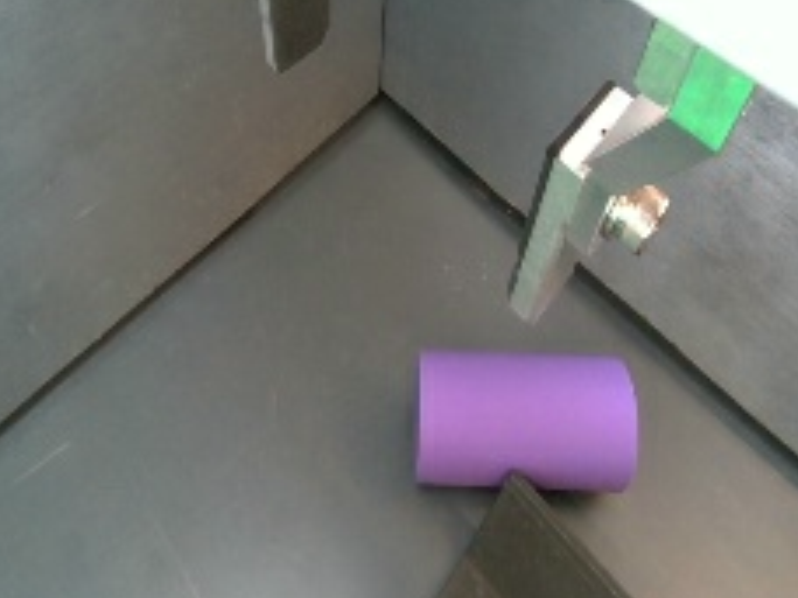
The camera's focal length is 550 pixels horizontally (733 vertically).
What's the real length of the purple cylinder peg, longest dimension? [centimetres] Round it. Answer: About 10 cm
